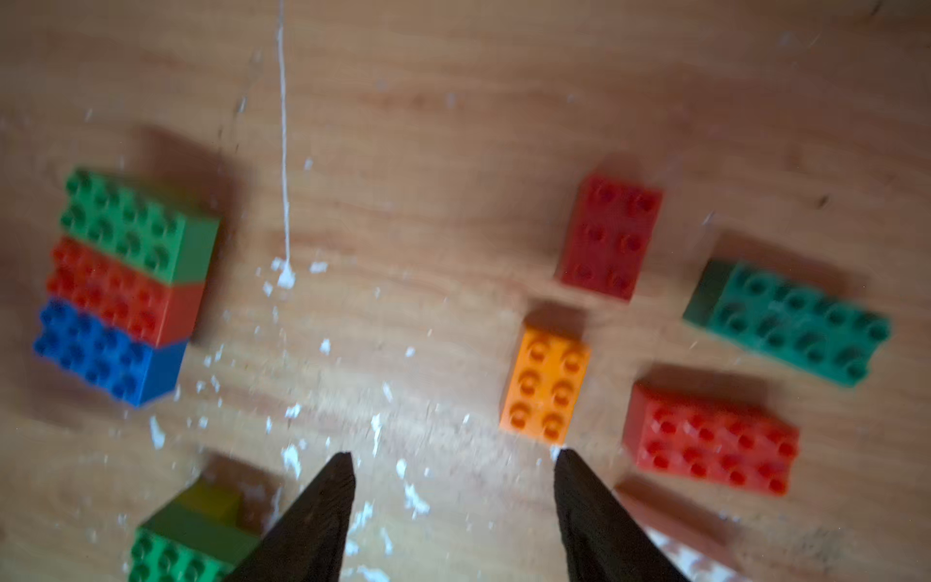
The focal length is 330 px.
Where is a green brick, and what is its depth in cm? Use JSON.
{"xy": [764, 312], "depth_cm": 14.1}
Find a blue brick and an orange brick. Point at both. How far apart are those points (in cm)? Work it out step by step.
Blue brick: at (118, 364), depth ≈ 16.3 cm
Orange brick: at (551, 364), depth ≈ 15.5 cm
Difference across the image ≈ 21.4 cm
Depth difference = 16.3 − 15.5 = 0.8 cm
Total distance = √(difference across the image² + depth difference²) = √(21.4² + 0.8²) = 21.4 cm
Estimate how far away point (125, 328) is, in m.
0.16
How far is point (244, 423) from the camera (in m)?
0.20
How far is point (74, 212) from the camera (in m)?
0.16
